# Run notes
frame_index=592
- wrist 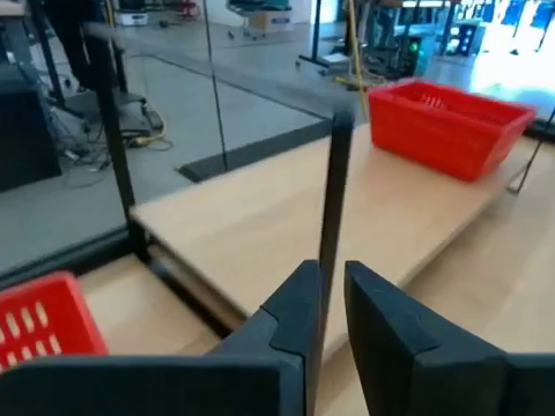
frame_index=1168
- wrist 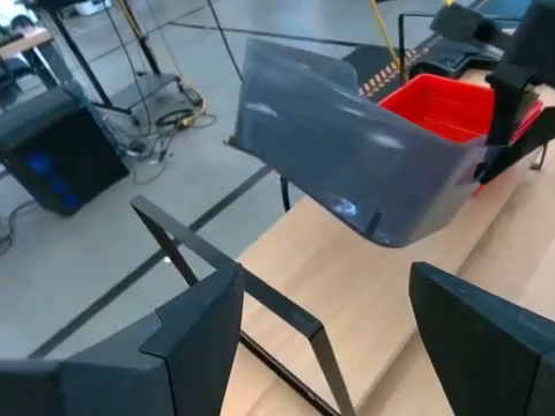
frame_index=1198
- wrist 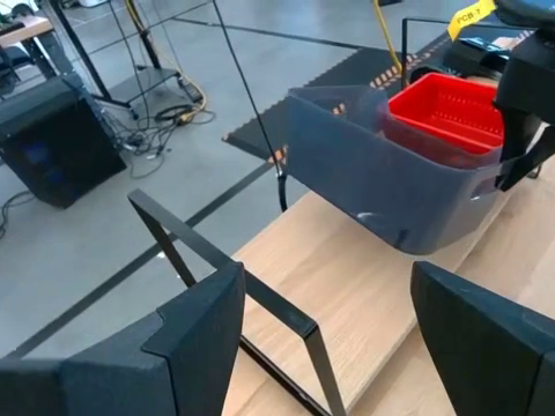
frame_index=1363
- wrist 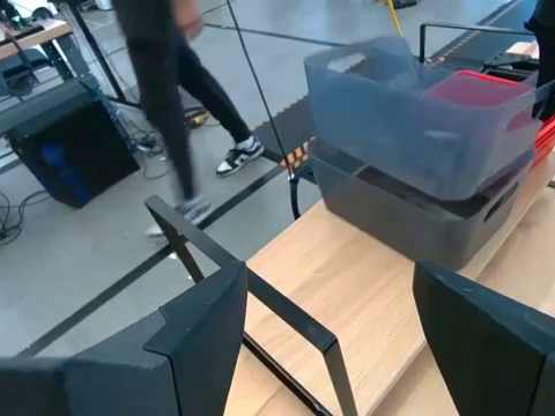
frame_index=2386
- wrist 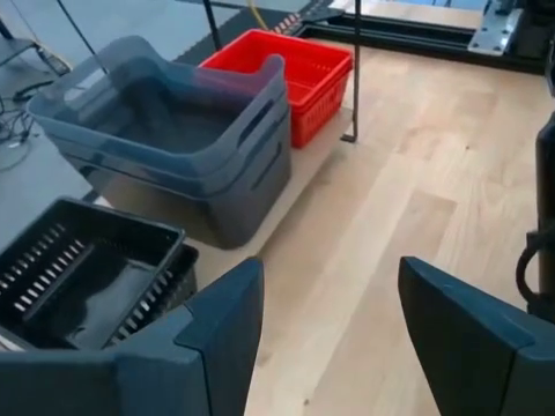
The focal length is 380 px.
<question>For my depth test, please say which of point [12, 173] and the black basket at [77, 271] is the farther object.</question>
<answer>point [12, 173]</answer>
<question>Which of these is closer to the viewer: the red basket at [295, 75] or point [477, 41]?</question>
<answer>the red basket at [295, 75]</answer>
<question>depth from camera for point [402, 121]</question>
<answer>0.52 m</answer>
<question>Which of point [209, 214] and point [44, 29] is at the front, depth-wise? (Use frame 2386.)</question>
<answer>point [209, 214]</answer>
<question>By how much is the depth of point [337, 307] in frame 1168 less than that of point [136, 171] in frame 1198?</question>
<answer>2.18 m</answer>
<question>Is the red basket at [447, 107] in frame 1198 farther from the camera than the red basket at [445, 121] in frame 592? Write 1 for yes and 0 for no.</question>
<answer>1</answer>
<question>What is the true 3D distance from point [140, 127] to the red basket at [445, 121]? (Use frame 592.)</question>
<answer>3.02 m</answer>
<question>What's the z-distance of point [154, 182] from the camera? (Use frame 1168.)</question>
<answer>2.46 m</answer>
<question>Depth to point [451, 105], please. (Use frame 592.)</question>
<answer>0.47 m</answer>
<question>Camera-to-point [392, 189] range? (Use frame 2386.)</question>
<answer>0.44 m</answer>
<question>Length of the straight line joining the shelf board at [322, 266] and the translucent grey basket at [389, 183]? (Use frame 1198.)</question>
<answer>0.12 m</answer>
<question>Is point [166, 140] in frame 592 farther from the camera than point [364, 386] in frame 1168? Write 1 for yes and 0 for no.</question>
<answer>1</answer>
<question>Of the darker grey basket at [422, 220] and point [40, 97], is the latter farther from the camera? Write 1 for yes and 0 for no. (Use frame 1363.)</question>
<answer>1</answer>
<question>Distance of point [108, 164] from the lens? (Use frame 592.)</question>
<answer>2.52 m</answer>
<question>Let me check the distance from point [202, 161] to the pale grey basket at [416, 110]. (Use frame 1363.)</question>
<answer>2.33 m</answer>
